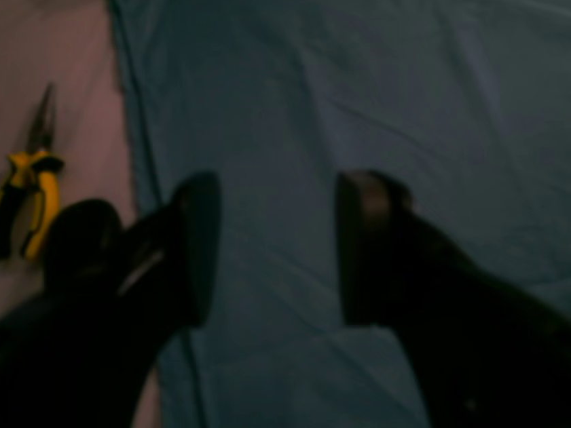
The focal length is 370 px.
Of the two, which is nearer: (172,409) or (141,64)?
(172,409)

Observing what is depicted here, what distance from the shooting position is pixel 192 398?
0.877 feet

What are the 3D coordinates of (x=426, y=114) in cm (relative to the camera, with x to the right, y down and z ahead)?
(11.7, -8.3, 30.7)

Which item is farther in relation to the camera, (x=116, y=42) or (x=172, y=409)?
(x=116, y=42)

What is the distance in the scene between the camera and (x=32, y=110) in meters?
0.361

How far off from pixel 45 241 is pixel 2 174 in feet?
0.323

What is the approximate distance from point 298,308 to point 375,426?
0.314 ft

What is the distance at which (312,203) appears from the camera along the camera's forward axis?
0.979ft

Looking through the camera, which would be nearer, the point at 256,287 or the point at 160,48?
the point at 256,287

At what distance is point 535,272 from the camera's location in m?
0.262

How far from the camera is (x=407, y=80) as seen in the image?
317mm

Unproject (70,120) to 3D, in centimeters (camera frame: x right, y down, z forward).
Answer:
(-20.2, -8.8, 35.1)

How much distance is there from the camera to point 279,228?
29.6cm

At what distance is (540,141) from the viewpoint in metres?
0.289

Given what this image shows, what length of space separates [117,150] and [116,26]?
0.137 metres

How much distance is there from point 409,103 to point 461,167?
0.069 meters

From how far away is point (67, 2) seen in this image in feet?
1.295

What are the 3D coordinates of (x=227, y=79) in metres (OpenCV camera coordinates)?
(-0.053, -0.122, 0.341)

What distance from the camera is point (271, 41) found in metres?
0.346

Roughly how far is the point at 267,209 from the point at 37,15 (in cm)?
33.6

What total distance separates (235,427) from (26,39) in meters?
0.428
